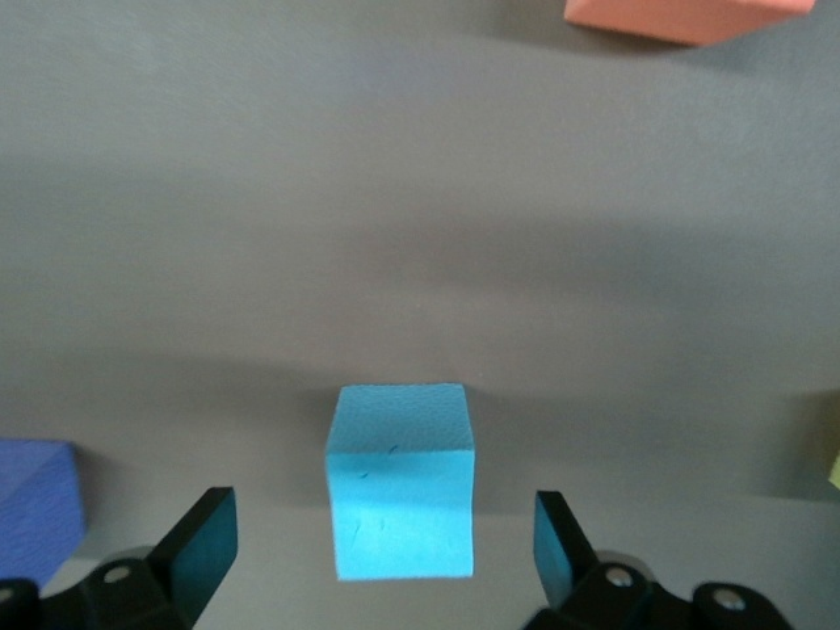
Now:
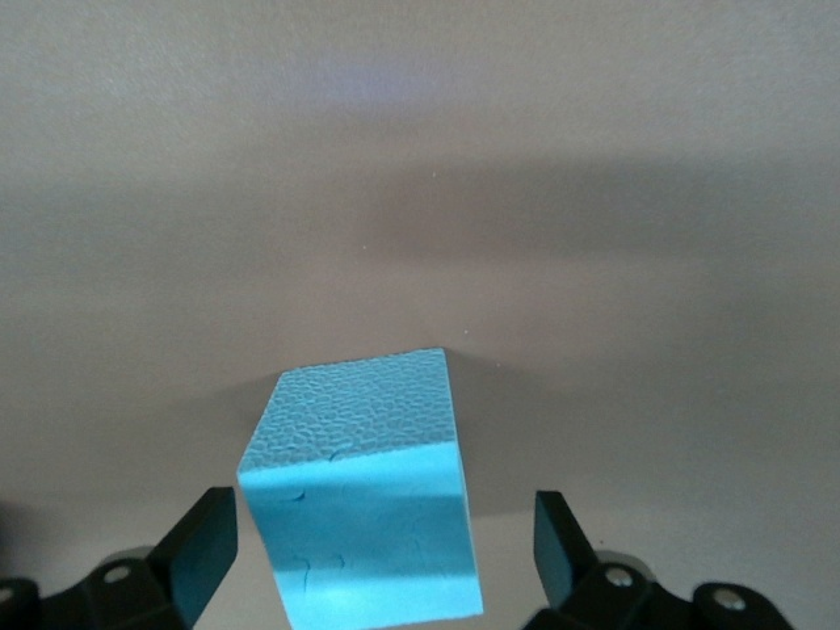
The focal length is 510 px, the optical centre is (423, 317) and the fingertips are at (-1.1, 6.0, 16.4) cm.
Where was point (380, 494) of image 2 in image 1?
[417, 481]
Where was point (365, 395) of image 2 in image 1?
[408, 411]
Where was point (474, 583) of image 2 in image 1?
[470, 553]
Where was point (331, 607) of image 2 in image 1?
[367, 557]
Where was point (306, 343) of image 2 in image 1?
[359, 366]
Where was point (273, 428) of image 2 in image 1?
[346, 426]
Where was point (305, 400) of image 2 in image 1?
[364, 410]
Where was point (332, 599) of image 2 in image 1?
[369, 552]
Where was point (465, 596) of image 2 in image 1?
[462, 561]
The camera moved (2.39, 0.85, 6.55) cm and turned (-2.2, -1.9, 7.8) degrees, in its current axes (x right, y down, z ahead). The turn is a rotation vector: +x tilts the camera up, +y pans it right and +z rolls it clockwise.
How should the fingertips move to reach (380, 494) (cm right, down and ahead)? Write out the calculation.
Match in image 1: (417, 481)
Lens distortion: small
Corrected for the turn = (417, 481) rotated by (2.2, 1.9, -7.8) degrees = (455, 458)
Disparity in x = 455 - 380 = 75 px
Pixels from centre = 455 - 423 = 32 px
Depth = (focal length × move right - pixels from centre × move ahead) / disparity = (510 × 2.39 - 32 × 6.55) / 75 = (1218.9 - 209.6) / 75 = 1009.3 / 75 = 13.5 cm
Right of the camera = (x - centre x) × depth / focal length = (380 - 423) × 13.5 / 510 = -1.1 cm
Down from the camera = (y - centre y) × depth / focal length = (494 - 317) × 13.5 / 510 = 4.7 cm
From the fingertips = (right, down, depth) - fingertips = (-1.1, 4.7, 13.5) - (-1.1, 6.0, 16.4) = (0.0, -1.3, -2.9) cm
Between the fingers? maybe
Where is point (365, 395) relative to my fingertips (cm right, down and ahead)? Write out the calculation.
Match in image 1: (408, 411)
Lens distortion: small
Corrected for the turn = (408, 411) rotated by (2.2, 1.9, -7.8) degrees = (436, 391)
Disparity in x = 436 - 365 = 71 px
Pixels from centre = 436 - 423 = 13 px
Depth = (focal length × move right - pixels from centre × move ahead) / disparity = (510 × 2.39 - 13 × 6.55) / 71 = (1218.9 - 85.15) / 71 = 1133.75 / 71 = 16.0 cm
Right of the camera = (x - centre x) × depth / focal length = (365 - 423) × 16.0 / 510 = -1.8 cm
Down from the camera = (y - centre y) × depth / focal length = (395 - 317) × 16.0 / 510 = 2.4 cm
From the fingertips = (right, down, depth) - fingertips = (-1.8, 2.4, 16.0) - (-1.1, 6.0, 16.4) = (-0.7, -3.6, -0.4) cm
Between the fingers? no
